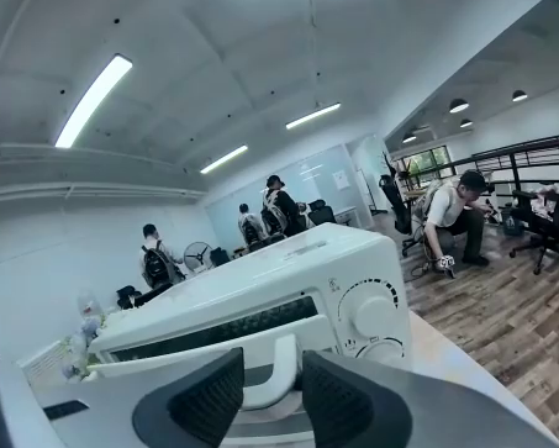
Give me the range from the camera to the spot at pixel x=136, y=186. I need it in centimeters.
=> 320.8cm
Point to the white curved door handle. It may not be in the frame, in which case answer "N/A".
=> x=285, y=372
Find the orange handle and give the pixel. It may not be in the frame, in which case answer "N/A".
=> N/A
